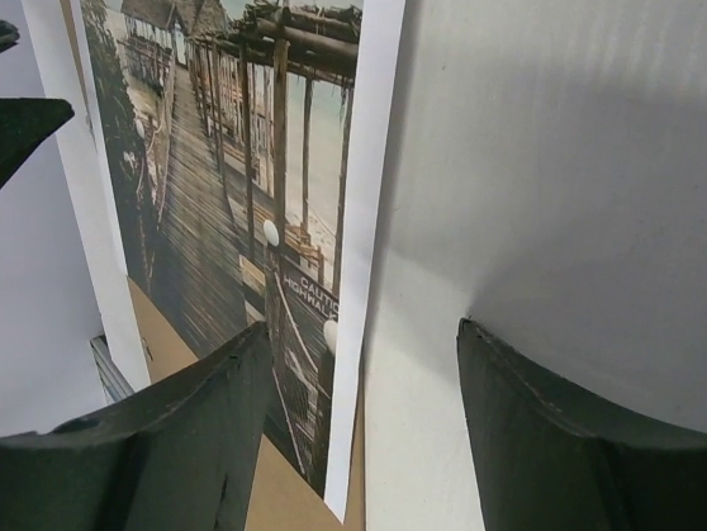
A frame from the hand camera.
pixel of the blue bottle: no blue bottle in view
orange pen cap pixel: orange pen cap not found
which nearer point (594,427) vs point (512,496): point (594,427)
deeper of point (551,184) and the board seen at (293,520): board seen at (293,520)
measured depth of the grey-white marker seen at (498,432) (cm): not in view
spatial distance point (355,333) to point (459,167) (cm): 8.5
